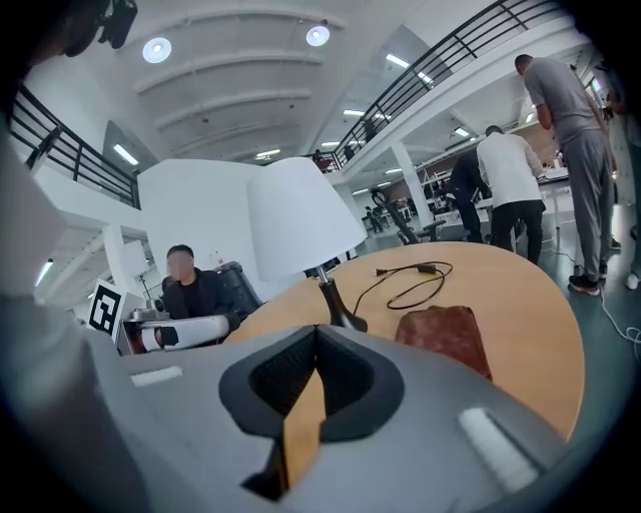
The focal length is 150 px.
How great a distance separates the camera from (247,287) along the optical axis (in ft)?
6.98

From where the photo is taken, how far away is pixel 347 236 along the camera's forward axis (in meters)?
0.20

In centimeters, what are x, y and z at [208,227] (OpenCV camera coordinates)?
(-180.7, -39.8, 215.0)

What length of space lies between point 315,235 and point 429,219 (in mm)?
3765

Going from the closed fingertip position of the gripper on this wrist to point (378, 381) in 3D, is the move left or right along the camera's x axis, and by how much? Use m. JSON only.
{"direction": "right", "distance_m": 0.030}

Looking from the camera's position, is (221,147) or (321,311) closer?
(321,311)

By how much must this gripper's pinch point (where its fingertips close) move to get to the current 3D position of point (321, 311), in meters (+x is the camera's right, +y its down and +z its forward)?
(0.014, 0.132, 0.347)

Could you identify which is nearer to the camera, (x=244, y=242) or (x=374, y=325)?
(x=374, y=325)

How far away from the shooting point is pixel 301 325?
0.41 metres

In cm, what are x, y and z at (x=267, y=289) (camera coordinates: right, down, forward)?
(-87.3, 63.6, 248.2)

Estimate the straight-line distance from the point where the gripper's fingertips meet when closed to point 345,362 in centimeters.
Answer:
4.2

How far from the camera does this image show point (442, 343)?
0.16 meters

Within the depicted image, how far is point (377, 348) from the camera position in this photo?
0.229 ft

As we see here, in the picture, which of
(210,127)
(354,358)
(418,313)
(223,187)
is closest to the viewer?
(354,358)

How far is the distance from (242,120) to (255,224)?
18.055 feet

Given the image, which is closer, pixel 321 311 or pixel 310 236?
pixel 310 236

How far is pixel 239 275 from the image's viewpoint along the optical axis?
81.88 inches

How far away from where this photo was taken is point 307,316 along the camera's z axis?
453 millimetres

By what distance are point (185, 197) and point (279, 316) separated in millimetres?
2856

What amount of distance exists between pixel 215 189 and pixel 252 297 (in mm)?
1947

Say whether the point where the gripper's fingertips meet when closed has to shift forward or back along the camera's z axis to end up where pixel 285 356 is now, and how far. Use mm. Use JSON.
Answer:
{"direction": "back", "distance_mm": 35}

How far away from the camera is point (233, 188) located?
93.05 inches

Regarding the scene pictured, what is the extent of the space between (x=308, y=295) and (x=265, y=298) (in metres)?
2.12

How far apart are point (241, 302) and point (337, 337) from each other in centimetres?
233.0

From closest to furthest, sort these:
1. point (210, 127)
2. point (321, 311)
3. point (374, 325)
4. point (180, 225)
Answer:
1. point (374, 325)
2. point (321, 311)
3. point (180, 225)
4. point (210, 127)

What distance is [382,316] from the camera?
31.1 cm

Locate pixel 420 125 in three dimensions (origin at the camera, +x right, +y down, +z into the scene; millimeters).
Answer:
(2058, -2566, 2174)
